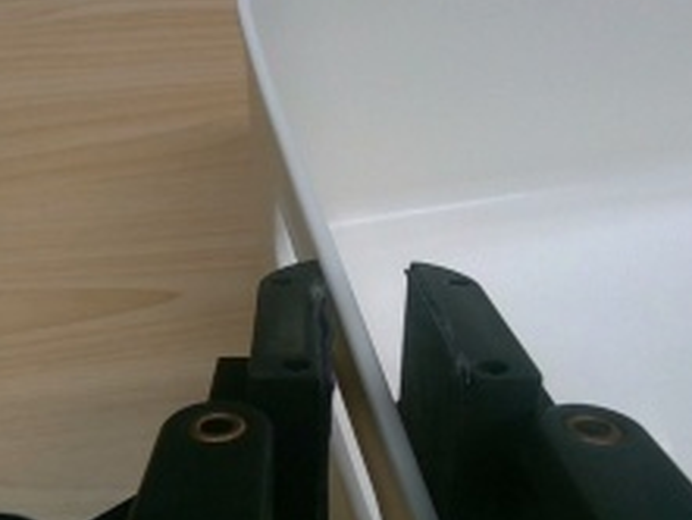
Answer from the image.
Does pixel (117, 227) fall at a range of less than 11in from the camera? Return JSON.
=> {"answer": true}
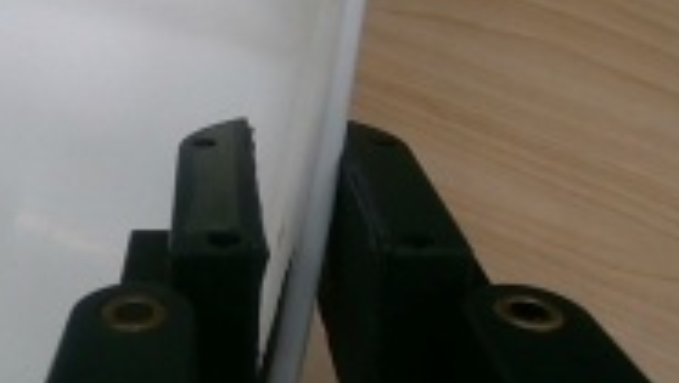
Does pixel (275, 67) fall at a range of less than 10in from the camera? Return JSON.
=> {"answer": true}
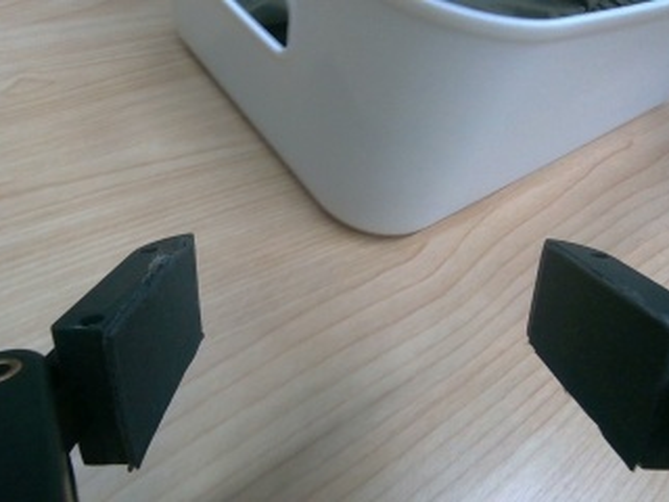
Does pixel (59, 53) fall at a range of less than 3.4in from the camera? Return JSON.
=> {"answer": false}
